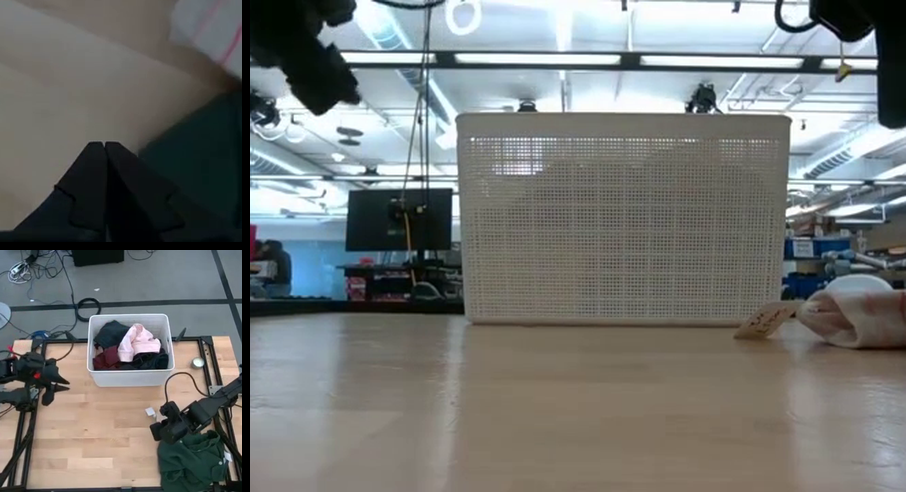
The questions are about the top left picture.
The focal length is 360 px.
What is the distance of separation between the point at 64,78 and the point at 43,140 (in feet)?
0.154

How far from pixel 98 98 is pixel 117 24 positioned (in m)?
0.049

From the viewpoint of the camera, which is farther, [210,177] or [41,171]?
[41,171]

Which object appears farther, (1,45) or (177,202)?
(1,45)

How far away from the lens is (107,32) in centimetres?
22.7

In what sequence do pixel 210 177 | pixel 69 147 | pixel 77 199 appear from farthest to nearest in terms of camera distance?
pixel 69 147 → pixel 210 177 → pixel 77 199

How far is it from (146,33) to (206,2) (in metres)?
0.046

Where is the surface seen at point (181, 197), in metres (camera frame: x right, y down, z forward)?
(0.011, 0.015, 0.073)

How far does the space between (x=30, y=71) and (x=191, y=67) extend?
0.106 meters

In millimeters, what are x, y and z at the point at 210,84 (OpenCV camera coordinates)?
(52, -22, 224)

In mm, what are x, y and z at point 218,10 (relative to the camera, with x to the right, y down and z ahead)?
(49, -57, 188)

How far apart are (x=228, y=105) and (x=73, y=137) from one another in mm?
102

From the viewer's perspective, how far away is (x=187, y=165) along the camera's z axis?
19.9 centimetres

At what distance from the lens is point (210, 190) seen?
0.630 ft

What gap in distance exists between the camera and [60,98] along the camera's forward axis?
241 millimetres

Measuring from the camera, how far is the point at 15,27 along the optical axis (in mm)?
235

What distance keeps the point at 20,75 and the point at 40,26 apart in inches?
1.47

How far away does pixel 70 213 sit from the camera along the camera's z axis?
6.3cm

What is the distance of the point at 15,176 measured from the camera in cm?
25.8

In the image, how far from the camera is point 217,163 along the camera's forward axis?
193 mm

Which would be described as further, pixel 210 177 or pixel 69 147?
pixel 69 147

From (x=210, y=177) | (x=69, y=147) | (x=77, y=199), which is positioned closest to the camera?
(x=77, y=199)

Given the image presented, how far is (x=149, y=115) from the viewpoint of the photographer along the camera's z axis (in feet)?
0.766
